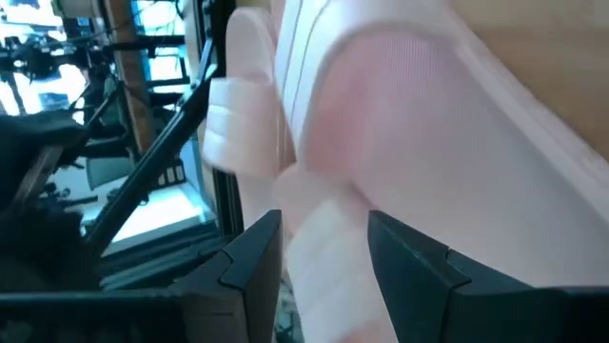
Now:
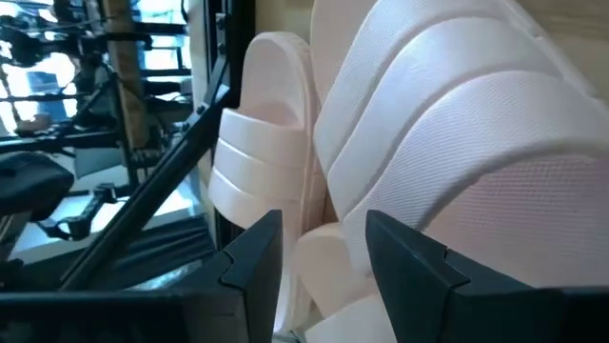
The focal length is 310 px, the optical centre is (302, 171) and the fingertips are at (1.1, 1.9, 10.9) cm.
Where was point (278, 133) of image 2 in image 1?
[254, 90]
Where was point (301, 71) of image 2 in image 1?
[267, 35]
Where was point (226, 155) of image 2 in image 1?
[215, 115]
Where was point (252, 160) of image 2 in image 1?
[235, 114]
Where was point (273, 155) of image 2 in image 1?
[251, 109]
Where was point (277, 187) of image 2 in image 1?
[256, 135]
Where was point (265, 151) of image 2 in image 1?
[245, 105]
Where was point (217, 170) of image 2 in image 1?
[209, 130]
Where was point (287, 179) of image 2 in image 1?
[264, 128]
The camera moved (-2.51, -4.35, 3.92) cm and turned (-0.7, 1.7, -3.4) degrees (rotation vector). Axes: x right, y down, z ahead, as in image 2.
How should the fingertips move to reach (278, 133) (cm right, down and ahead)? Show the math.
In image 1: (254, 90)
Lens distortion: small
Corrected for the turn = (254, 90) rotated by (0.7, -1.7, 3.4) degrees = (249, 83)
Disparity in y = 83 - 133 = -50 px
Pixels from centre = 83 - 171 = -88 px
Depth = (focal length * move down - pixels from centre * move ahead) / disparity = (310 * (-4.35) - (-88) * 3.92) / (-50) = (-1348.5 - (-344.96)) / (-50) = -1003.54 / (-50) = 20.1 cm
Right of the camera = (x - centre x) * depth / focal length = (278 - 302) * 20.1 / 310 = -1.6 cm
Down from the camera = (y - centre y) * depth / focal length = (133 - 171) * 20.1 / 310 = -2.5 cm
Offset = (right, down, depth) - fingertips = (-1.6, -2.5, 20.1) - (1.1, 1.9, 10.9) = (-2.7, -4.4, 9.2) cm
Between the fingers? no
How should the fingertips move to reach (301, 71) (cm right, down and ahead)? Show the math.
In image 1: (267, 35)
Lens distortion: small
Corrected for the turn = (267, 35) rotated by (0.7, -1.7, 3.4) degrees = (266, 28)
Disparity in y = 28 - 71 = -43 px
Pixels from centre = 28 - 171 = -143 px
Depth = (focal length * move down - pixels from centre * move ahead) / disparity = (310 * (-4.35) - (-143) * 3.92) / (-43) = (-1348.5 - (-560.56)) / (-43) = -787.94 / (-43) = 18.3 cm
Right of the camera = (x - centre x) * depth / focal length = (301 - 302) * 18.3 / 310 = -0.1 cm
Down from the camera = (y - centre y) * depth / focal length = (71 - 171) * 18.3 / 310 = -5.9 cm
Offset = (right, down, depth) - fingertips = (-0.1, -5.9, 18.3) - (1.1, 1.9, 10.9) = (-1.2, -7.8, 7.4) cm
Between the fingers? no
